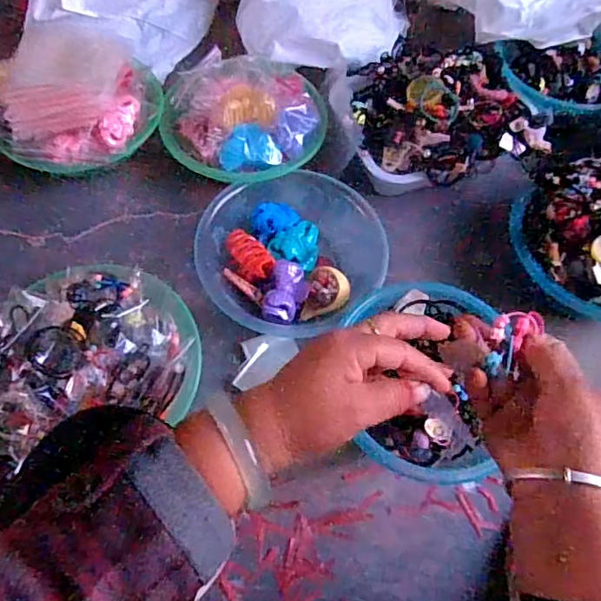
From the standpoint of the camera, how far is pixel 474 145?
0.720 metres

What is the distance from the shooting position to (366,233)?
71.8 cm

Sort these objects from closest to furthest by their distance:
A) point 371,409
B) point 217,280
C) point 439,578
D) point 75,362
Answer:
point 371,409, point 75,362, point 217,280, point 439,578

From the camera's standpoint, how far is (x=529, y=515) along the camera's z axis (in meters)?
0.330

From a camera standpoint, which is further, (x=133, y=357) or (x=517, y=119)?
(x=517, y=119)

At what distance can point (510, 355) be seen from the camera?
0.369 meters

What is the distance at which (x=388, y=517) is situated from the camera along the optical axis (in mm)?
782

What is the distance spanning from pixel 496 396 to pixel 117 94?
1.986ft

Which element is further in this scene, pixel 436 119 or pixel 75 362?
pixel 436 119

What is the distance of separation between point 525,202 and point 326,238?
27.1 cm

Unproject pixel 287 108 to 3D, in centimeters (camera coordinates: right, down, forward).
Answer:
(-1.9, -26.6, 71.7)

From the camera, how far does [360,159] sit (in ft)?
2.440

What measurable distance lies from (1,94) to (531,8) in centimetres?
82.2

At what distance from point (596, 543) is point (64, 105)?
0.699 m

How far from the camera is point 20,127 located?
668 millimetres

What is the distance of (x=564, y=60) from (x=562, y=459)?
0.768m

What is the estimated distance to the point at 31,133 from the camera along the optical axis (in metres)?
0.673

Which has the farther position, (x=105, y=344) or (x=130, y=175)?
(x=130, y=175)

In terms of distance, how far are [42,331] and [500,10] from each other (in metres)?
0.829

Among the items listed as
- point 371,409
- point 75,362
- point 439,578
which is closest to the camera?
point 371,409

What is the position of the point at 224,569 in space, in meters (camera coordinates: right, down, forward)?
(-0.102, 0.358, 0.728)

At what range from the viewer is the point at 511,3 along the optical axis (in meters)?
0.837

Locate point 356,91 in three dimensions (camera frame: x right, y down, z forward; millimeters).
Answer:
(82, -306, 758)
